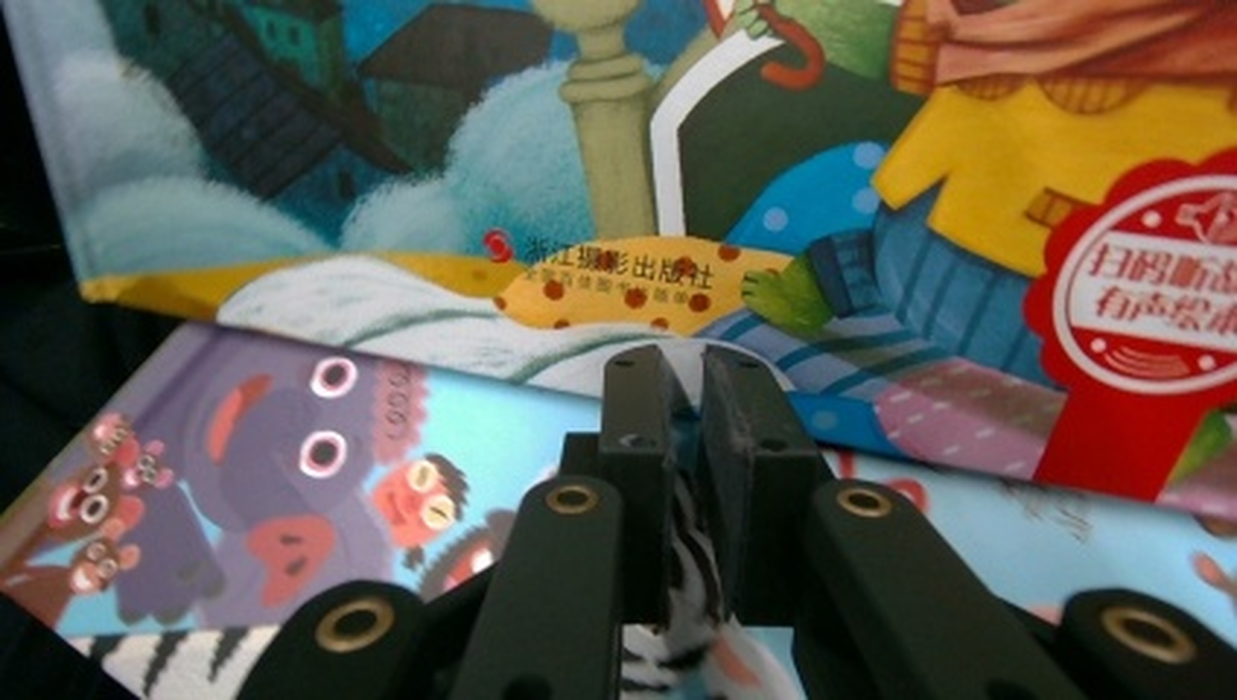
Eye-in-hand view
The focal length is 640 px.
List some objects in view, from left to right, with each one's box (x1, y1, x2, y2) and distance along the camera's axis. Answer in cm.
colorful children's book: [0, 324, 1237, 697]; 11.8 cm
colorful children's book: [3, 0, 1237, 519]; 9.4 cm

